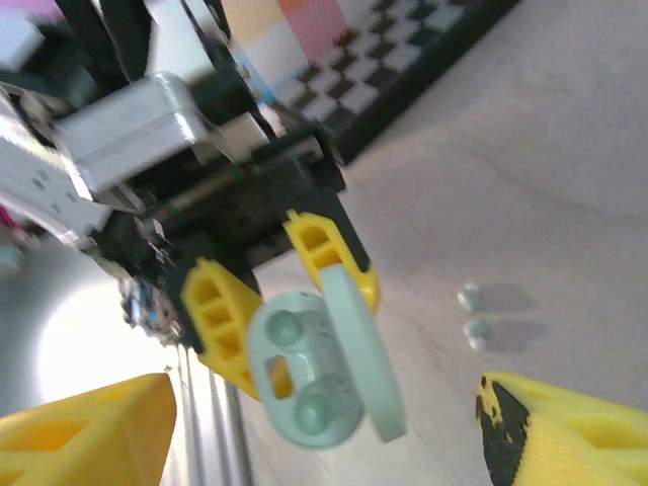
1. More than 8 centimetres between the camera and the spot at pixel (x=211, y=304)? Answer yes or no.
Yes
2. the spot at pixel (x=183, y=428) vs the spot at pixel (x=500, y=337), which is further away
The spot at pixel (x=183, y=428), it's more distant.
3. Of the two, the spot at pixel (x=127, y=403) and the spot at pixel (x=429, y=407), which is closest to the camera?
The spot at pixel (x=127, y=403), it seems.
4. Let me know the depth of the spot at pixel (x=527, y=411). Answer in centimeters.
Around 7 centimetres.
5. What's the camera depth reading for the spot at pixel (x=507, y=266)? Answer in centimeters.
I'd say 37 centimetres.
